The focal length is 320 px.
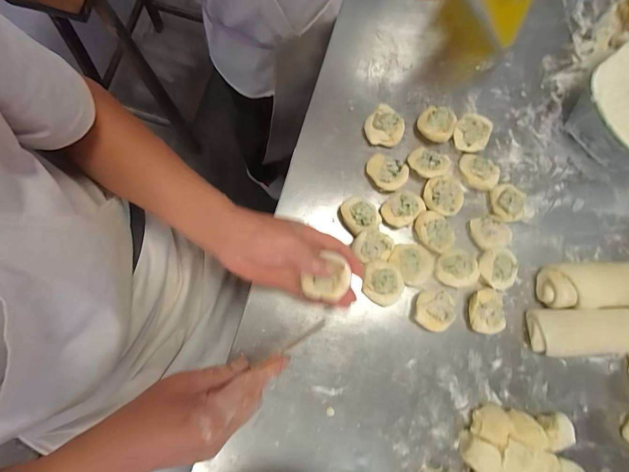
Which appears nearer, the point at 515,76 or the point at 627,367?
the point at 627,367

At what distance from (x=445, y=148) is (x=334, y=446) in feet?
1.431

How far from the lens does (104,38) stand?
76.0 centimetres

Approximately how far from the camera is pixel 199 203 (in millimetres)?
322

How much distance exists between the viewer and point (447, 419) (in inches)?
16.28

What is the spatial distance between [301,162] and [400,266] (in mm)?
201

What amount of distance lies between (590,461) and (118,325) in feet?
1.922

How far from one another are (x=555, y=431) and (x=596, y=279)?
0.198 metres

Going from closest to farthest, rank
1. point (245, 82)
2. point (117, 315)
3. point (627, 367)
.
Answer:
point (117, 315)
point (627, 367)
point (245, 82)

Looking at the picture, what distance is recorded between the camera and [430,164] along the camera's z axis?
0.447m

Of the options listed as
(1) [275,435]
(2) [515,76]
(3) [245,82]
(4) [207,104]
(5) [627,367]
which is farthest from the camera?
(4) [207,104]

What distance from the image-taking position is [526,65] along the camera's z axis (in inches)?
19.57

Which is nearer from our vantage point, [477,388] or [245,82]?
[477,388]

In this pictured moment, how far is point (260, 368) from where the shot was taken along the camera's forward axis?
30.3cm

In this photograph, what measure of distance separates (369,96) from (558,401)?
0.493 meters

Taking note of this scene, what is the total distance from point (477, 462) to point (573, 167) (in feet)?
1.409

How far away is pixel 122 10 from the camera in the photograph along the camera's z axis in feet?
3.353

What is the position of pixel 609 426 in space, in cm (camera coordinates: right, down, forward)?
(37.6, 24.3, 42.0)

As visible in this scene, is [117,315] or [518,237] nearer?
[117,315]

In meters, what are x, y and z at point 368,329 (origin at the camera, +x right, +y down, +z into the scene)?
(0.071, 0.125, 0.429)

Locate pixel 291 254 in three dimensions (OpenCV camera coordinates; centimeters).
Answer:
(-2.3, 1.8, 31.2)

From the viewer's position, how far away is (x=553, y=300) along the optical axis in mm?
422

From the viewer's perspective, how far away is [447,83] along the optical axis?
0.505 metres
